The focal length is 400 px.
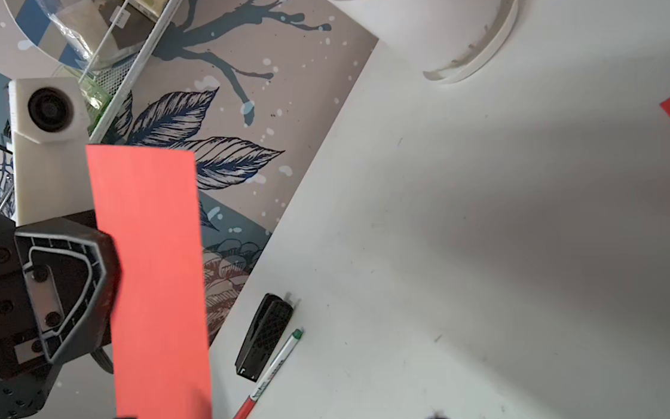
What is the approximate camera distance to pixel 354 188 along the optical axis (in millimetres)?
558

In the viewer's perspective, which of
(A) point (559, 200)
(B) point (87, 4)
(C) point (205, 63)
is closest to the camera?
(A) point (559, 200)

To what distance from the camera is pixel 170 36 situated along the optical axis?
668 mm

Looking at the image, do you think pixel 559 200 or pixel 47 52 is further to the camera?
pixel 47 52

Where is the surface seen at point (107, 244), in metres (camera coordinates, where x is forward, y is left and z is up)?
(0.137, 0.083, -0.012)

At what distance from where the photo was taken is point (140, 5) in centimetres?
54.7

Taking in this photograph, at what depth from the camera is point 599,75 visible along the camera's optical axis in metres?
0.340

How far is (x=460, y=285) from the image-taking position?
34.2 cm

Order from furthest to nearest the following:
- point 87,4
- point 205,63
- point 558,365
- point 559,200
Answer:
point 205,63
point 87,4
point 559,200
point 558,365

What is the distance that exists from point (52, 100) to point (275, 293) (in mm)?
445

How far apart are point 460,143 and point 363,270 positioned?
15.8cm

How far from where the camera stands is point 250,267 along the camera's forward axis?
788 millimetres

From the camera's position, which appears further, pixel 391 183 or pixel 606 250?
pixel 391 183

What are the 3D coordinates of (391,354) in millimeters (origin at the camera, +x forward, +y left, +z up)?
(363, -46, -118)

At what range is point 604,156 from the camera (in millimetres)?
304

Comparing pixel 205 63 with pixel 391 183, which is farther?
pixel 205 63

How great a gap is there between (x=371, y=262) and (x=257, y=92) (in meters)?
0.438

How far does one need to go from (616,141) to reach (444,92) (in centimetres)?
22.0

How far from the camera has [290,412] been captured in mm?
431

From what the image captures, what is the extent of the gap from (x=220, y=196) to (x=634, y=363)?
0.642 m

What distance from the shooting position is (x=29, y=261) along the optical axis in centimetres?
16.1

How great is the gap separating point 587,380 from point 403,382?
0.435 ft

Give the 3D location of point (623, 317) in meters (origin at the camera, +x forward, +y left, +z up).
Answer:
(0.249, -0.156, -0.055)
